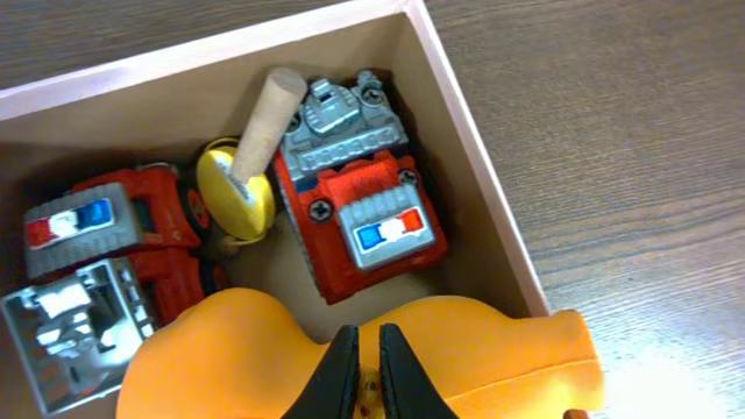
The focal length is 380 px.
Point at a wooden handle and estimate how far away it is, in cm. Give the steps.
Location: (285, 86)
Opposite edges: (250, 118), (281, 133)
Span in the image = √((281 - 250)² + (133 - 118)²) = 34 px
Actual span ≈ 1.4 cm
Distance from the camera = focal length · actual span / span in the image = 380 · 1.4 / 34 = 15.6 cm
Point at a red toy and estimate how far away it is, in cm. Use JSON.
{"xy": [368, 176], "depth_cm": 15.7}
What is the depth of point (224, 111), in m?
0.17
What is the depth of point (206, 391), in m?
0.09
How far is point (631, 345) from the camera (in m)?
0.23
